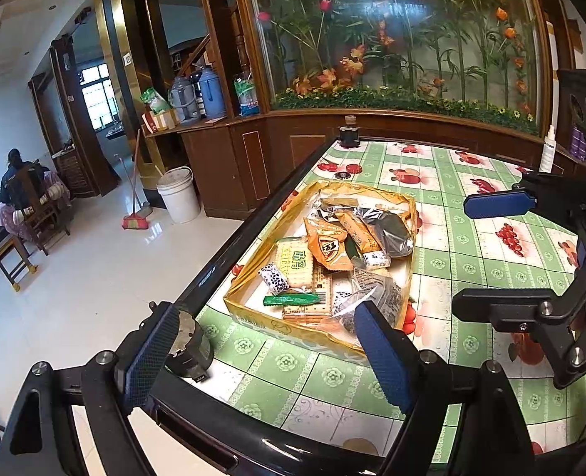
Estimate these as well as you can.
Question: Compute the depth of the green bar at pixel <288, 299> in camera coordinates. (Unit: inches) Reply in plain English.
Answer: The green bar at pixel <288, 299> is at a depth of 10.7 in.

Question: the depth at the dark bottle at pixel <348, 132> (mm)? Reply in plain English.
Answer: Seen from the camera, the dark bottle at pixel <348, 132> lies at a depth of 703 mm.

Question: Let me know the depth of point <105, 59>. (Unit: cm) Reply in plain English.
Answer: The estimated depth of point <105, 59> from the camera is 137.7 cm.

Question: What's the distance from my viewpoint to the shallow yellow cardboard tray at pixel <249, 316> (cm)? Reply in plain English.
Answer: The distance from the camera to the shallow yellow cardboard tray at pixel <249, 316> is 25.8 cm.

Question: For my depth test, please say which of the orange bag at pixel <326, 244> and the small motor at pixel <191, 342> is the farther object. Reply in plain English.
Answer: Between the orange bag at pixel <326, 244> and the small motor at pixel <191, 342>, the more distant from the lens is the orange bag.

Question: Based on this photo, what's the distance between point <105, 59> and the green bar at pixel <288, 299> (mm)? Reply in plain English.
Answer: The real-world distance between point <105, 59> and the green bar at pixel <288, 299> is approximately 2548 mm.

